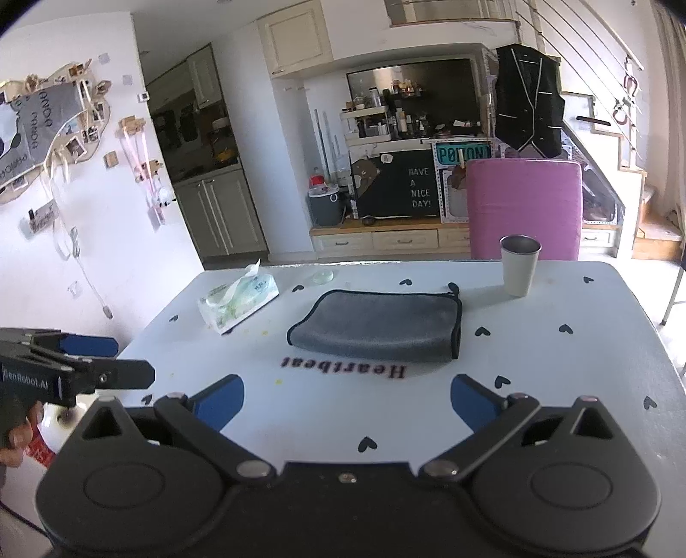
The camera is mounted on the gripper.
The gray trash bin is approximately 26.9 cm in width.
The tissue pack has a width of 8.5 cm.
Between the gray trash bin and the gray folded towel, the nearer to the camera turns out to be the gray folded towel.
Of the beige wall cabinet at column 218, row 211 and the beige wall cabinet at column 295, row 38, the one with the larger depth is the beige wall cabinet at column 218, row 211.
